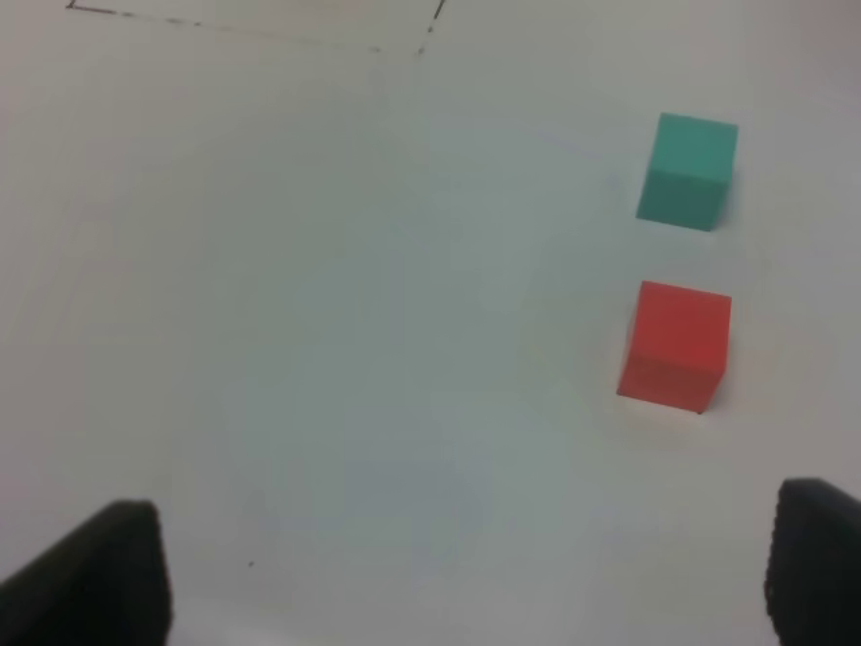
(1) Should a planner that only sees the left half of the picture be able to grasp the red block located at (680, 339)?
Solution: no
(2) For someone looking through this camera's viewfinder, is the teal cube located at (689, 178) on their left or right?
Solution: right
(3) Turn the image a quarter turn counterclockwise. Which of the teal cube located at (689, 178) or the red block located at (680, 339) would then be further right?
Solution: the red block
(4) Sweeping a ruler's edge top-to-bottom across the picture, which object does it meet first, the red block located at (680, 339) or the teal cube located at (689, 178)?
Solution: the teal cube
